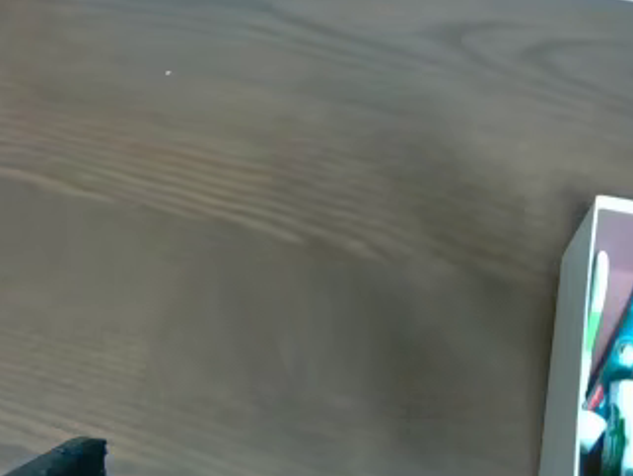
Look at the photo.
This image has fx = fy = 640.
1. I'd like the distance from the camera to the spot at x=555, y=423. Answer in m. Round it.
Around 0.39 m.
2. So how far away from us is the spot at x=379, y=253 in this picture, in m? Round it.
0.50 m.
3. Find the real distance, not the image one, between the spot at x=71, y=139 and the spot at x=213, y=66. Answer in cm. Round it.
~14 cm
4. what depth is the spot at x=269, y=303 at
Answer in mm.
Maybe 483 mm.
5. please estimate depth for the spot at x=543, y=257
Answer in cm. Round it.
Roughly 48 cm.
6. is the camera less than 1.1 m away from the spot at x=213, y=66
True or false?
True.
